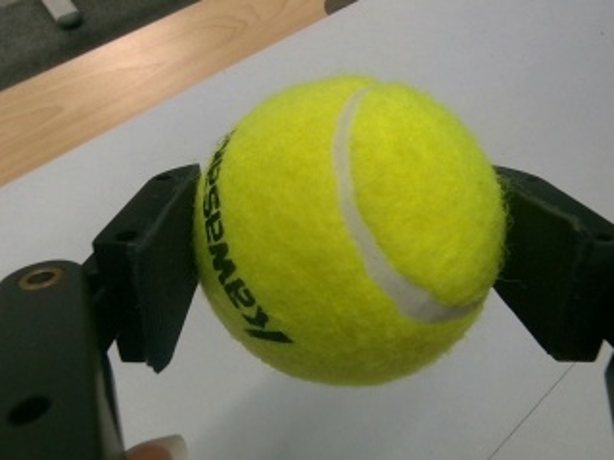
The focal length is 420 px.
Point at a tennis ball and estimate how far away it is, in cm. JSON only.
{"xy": [350, 223], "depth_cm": 5.7}
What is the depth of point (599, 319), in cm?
7.9
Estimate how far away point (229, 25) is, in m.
0.36
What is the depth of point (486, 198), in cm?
6.6
